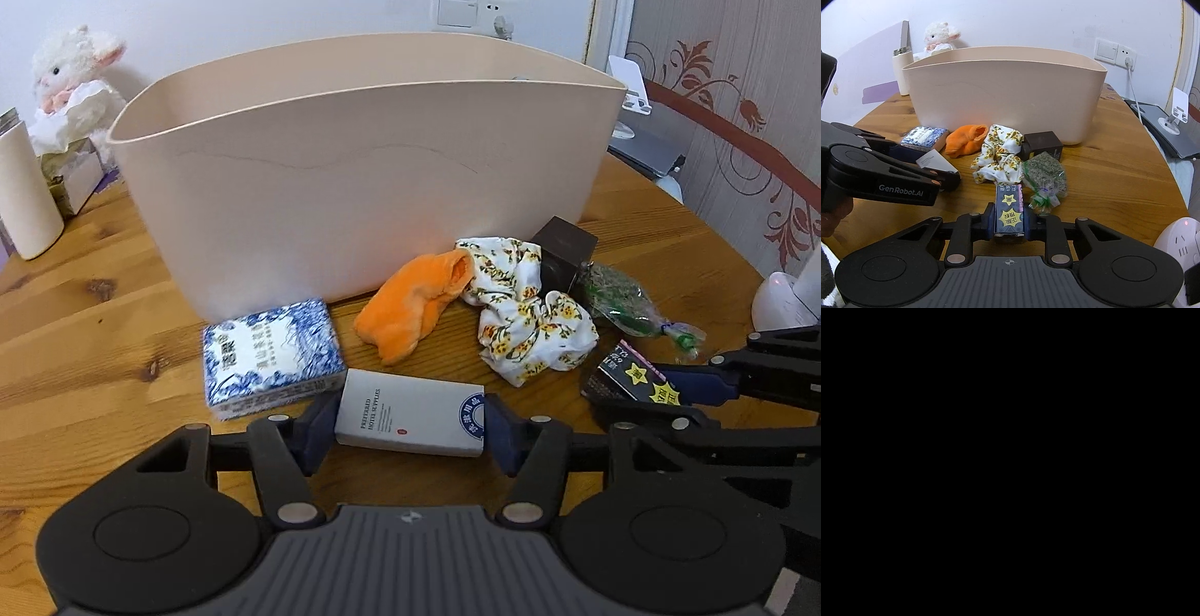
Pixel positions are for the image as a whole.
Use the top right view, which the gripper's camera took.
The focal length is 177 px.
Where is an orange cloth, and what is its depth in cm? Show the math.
Location: (965, 141)
Edges: (963, 126), (969, 155)
Size in the image = √((969 - 963)² + (155 - 126)²) = 30 px
Physical size ≈ 4.0 cm
Depth = focal length × physical size / size in the image = 177 × 4.0 / 30 = 23.6 cm
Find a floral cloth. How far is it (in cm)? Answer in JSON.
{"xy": [998, 156], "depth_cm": 20.3}
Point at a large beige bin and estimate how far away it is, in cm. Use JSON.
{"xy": [1006, 94], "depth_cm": 19.5}
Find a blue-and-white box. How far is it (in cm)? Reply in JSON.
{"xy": [925, 136], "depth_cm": 23.6}
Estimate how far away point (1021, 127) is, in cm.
22.7
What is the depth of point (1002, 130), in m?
0.220
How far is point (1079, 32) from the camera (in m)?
0.460
